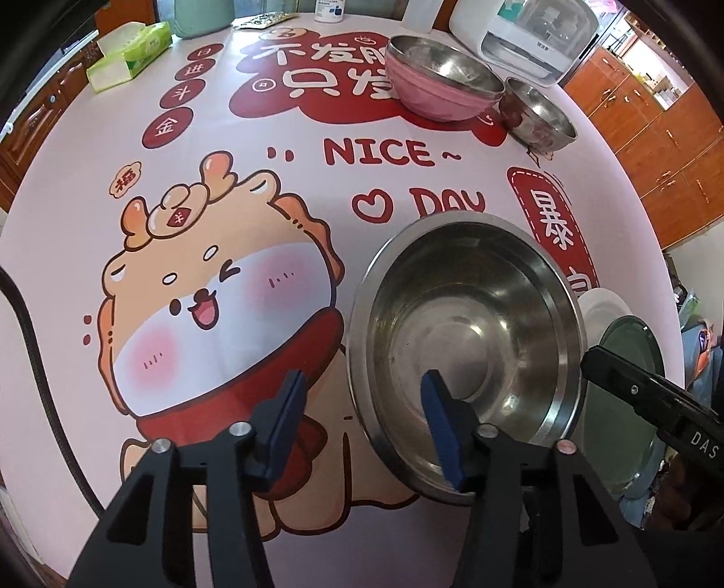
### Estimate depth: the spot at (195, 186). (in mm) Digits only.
165

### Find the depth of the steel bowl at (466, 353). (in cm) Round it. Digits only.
17

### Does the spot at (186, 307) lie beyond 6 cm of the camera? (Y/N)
Y

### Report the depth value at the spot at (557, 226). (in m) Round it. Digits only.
0.23

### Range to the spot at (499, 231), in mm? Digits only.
140

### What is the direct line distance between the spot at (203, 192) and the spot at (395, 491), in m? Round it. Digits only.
0.24

